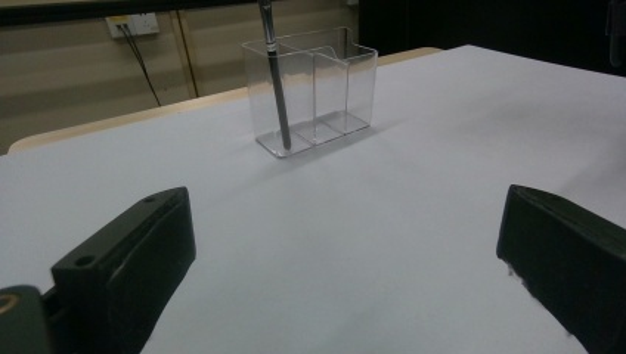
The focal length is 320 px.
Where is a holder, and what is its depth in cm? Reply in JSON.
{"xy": [327, 65], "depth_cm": 29.6}
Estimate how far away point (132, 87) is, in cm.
130.6
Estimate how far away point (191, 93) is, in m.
1.47
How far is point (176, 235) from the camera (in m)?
0.08
